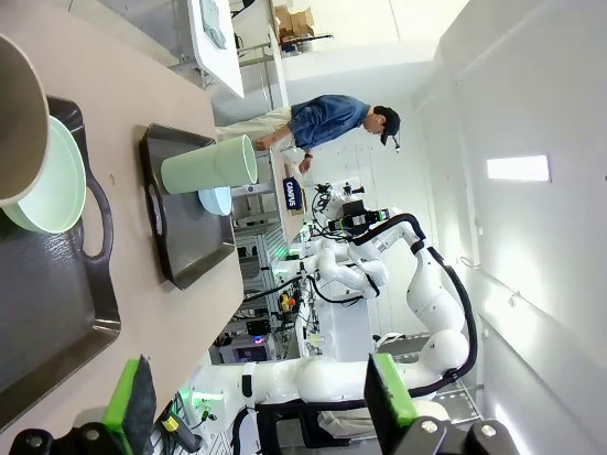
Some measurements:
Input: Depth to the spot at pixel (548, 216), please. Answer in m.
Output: Approx. 2.39 m
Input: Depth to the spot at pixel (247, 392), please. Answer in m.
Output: Approx. 0.93 m
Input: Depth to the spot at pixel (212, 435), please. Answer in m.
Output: Approx. 0.97 m
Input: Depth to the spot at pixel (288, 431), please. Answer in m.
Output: Approx. 3.40 m
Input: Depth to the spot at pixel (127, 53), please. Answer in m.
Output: Approx. 0.59 m
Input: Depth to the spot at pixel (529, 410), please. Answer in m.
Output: Approx. 2.74 m
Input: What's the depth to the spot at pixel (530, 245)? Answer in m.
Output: Approx. 2.71 m
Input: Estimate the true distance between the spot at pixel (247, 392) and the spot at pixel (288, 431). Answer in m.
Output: Approx. 2.88 m
